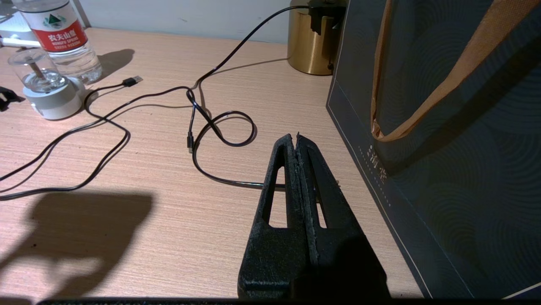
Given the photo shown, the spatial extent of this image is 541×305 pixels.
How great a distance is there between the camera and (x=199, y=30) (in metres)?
0.619

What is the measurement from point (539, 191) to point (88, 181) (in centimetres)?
42.1

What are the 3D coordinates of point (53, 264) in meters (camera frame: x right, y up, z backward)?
(-0.212, -0.109, -0.268)

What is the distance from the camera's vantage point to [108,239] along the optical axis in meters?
0.287

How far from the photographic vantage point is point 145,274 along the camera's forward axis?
264mm

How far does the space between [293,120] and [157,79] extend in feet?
0.869

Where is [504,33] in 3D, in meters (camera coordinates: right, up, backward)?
(0.109, 0.056, -0.125)

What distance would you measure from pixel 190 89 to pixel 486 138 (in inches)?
16.31

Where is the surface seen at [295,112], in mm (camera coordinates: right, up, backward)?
(42, 66, -439)

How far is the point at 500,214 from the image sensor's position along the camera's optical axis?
172 mm

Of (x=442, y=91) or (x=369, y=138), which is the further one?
(x=369, y=138)

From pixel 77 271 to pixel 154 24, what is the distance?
0.549 metres

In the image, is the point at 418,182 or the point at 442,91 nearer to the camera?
the point at 442,91

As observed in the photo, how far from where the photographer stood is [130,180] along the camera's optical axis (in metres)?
0.341

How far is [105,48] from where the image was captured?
0.572 metres

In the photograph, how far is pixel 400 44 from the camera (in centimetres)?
23.6

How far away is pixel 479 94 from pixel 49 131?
511mm

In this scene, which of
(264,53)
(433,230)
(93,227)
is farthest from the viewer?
(264,53)

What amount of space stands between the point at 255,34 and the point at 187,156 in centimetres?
36.8

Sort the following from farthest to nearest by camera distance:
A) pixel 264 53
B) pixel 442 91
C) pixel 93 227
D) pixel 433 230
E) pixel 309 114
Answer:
pixel 264 53, pixel 309 114, pixel 93 227, pixel 433 230, pixel 442 91

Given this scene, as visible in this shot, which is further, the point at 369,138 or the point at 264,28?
the point at 264,28

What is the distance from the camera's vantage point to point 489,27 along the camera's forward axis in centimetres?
12.8

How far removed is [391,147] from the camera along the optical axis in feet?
0.918
